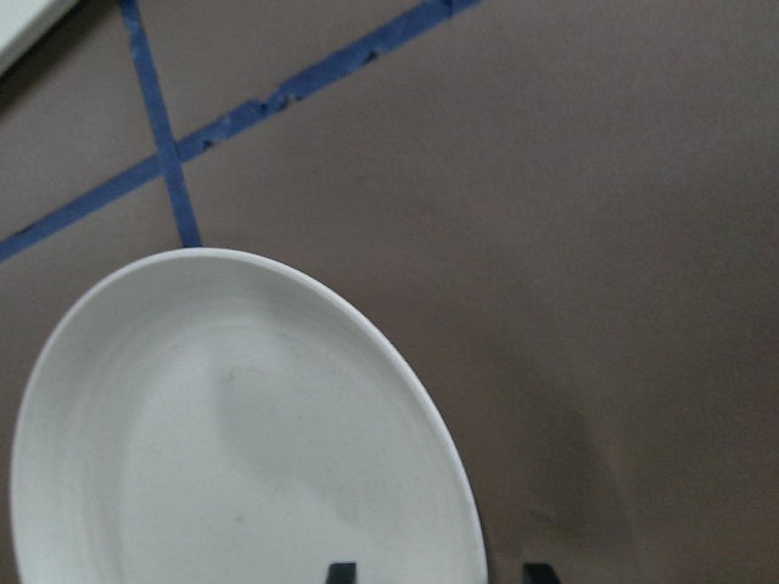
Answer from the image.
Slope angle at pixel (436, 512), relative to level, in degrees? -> 20 degrees
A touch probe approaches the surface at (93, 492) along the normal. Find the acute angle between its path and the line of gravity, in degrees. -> 23 degrees
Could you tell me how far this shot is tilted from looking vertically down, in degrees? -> 23 degrees
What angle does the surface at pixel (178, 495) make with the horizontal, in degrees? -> 1 degree
